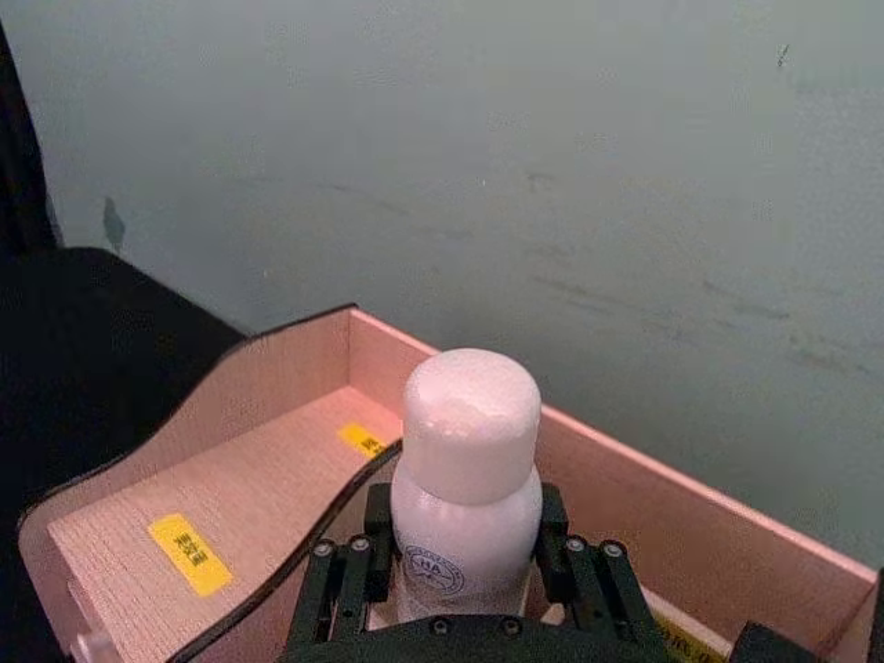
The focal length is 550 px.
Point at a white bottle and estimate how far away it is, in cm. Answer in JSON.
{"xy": [464, 493], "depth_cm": 12.9}
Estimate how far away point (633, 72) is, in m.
0.26
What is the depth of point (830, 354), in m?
0.25
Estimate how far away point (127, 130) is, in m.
0.60
